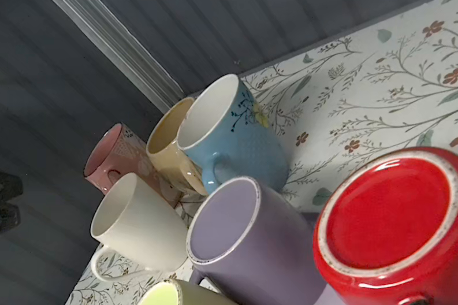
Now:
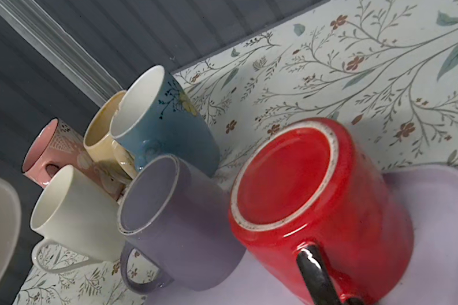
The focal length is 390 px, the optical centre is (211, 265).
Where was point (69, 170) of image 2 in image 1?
[131, 178]
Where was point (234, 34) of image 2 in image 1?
[306, 38]
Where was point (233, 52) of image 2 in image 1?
[305, 58]
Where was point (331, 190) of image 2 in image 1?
[450, 240]
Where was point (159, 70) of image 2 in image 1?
[232, 80]
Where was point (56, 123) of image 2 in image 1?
[120, 128]
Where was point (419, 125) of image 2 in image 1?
out of view
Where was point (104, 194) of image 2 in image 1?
[162, 201]
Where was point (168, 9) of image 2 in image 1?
[237, 12]
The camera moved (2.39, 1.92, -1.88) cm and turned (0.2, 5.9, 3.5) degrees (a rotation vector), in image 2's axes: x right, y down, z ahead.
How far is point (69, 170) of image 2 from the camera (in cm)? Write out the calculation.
Same point in image 1: (131, 178)
Lens distortion: small, but non-square pixels can throw off triangulation
Depth by eye ≈ 45.2 cm
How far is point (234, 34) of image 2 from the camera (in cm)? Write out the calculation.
Same point in image 1: (306, 38)
Lens distortion: small, but non-square pixels can throw off triangulation
Depth by eye ≈ 58.3 cm
